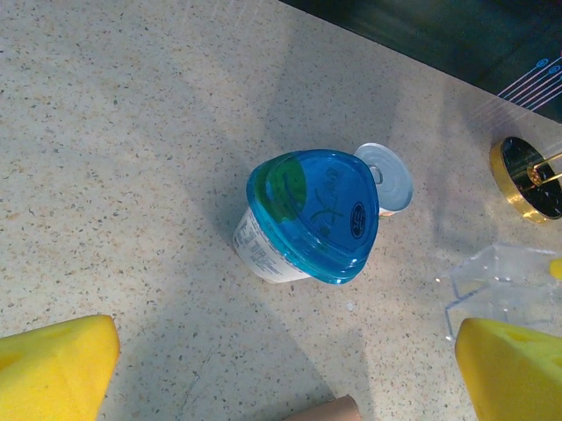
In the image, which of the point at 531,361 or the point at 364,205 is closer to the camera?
the point at 531,361

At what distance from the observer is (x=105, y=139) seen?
291mm

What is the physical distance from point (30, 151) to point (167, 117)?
0.377 ft

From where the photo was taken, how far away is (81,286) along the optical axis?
24.1cm

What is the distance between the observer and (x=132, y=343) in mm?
241

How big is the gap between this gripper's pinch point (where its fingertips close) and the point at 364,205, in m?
0.174

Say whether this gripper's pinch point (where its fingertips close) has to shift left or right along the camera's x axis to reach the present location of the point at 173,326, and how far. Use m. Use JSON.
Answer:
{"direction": "left", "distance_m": 0.082}

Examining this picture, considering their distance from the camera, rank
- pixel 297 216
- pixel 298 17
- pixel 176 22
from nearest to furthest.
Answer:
pixel 297 216
pixel 176 22
pixel 298 17

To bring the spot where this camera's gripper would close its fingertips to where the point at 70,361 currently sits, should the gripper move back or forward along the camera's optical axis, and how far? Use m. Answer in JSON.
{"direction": "back", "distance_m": 0.018}

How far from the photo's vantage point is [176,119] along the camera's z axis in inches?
12.97

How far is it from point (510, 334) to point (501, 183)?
55.3cm

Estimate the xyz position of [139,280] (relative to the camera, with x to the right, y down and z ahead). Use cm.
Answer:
(-10.8, 5.3, 25.9)

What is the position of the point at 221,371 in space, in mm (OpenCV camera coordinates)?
(-45, 123, 259)

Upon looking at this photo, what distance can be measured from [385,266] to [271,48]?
300mm

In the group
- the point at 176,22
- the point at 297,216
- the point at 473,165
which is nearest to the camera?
the point at 297,216

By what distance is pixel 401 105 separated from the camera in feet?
1.667

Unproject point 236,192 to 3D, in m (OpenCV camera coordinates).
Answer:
(-0.042, -0.017, 0.326)

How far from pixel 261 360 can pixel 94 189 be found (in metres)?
0.191

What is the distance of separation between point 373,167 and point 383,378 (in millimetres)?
199

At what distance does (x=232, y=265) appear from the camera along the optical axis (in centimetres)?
29.6

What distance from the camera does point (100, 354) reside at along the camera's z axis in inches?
3.39

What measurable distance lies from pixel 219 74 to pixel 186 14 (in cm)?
8.8

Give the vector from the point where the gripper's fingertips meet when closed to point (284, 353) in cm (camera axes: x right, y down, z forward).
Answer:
(0.1, 8.6, 19.2)

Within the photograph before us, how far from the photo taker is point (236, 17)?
0.426 metres

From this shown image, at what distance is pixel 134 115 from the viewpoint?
1.023ft

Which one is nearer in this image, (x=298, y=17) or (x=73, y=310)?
(x=73, y=310)

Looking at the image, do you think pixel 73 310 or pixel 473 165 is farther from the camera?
pixel 473 165
